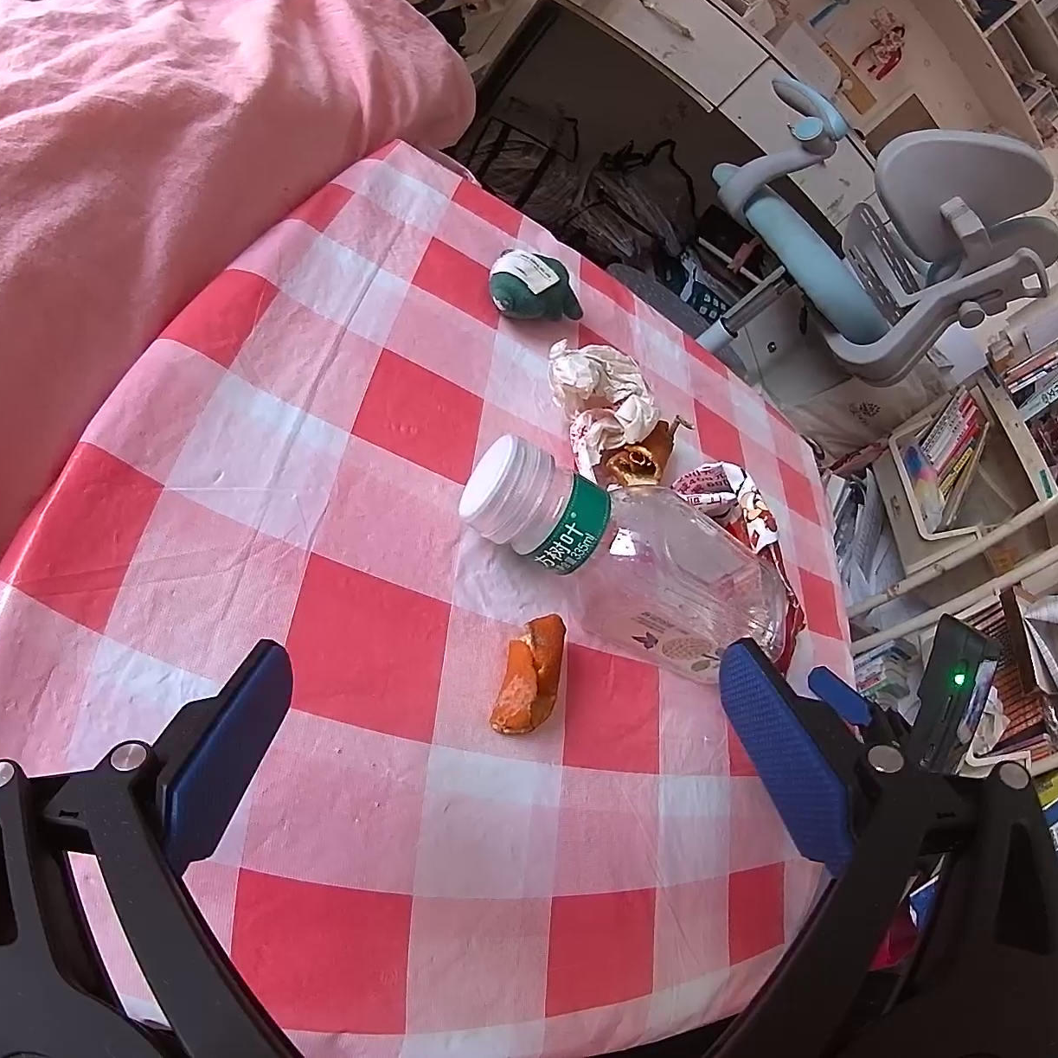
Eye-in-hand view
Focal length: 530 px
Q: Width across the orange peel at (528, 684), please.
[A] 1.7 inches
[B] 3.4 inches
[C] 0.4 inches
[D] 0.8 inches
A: [D]
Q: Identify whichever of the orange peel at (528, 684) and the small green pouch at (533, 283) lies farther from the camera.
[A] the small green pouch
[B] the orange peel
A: [A]
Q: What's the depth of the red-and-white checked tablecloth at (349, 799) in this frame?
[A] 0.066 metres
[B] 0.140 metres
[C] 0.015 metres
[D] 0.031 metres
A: [B]
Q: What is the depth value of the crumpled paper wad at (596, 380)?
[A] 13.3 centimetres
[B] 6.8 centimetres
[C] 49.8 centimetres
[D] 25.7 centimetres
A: [D]
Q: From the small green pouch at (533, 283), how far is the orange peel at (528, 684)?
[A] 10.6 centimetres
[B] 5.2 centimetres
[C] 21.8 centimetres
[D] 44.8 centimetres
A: [C]
